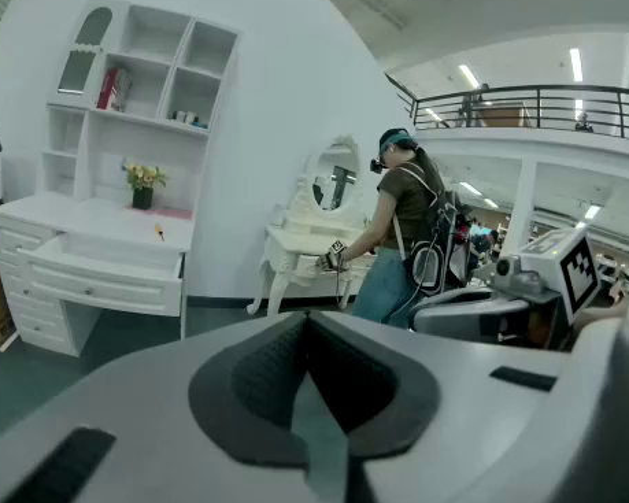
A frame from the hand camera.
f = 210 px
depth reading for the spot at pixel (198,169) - 1.17 m
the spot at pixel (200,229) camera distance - 1.33 m
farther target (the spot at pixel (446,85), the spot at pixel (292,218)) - the spot at pixel (446,85)
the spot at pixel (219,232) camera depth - 1.40 m
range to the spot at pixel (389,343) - 0.08 m
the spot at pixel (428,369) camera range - 0.06 m
